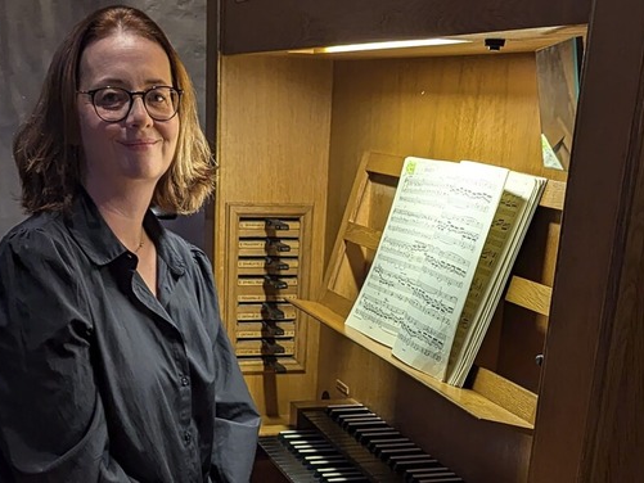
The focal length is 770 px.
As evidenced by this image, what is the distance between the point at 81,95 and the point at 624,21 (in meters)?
0.84

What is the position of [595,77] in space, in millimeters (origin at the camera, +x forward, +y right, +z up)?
(843, 295, 177)

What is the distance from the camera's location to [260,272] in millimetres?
2061

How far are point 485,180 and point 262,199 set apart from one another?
73 centimetres

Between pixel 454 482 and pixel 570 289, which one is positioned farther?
pixel 454 482

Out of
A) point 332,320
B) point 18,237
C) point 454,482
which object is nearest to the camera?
point 18,237

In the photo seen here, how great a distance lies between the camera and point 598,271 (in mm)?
854

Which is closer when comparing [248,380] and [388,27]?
[388,27]

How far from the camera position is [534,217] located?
138 centimetres

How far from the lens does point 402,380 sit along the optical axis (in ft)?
5.76

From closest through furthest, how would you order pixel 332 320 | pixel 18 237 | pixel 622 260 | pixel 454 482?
pixel 622 260
pixel 18 237
pixel 454 482
pixel 332 320

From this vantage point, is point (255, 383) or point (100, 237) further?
point (255, 383)

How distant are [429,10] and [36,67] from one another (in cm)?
152

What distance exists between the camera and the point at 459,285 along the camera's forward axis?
1.43 metres

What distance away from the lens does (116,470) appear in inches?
47.8

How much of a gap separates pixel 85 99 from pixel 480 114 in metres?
0.74

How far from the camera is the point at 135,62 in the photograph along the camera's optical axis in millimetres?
1267

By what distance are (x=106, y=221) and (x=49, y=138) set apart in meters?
0.17

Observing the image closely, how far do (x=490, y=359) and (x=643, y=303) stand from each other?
25.1 inches

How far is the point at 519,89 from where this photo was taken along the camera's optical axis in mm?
1410

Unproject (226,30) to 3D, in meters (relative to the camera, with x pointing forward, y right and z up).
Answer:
(1.87, -0.23, 0.52)

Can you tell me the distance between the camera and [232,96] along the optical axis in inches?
75.9

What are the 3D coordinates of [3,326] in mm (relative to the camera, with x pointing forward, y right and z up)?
(1134, -478, -128)
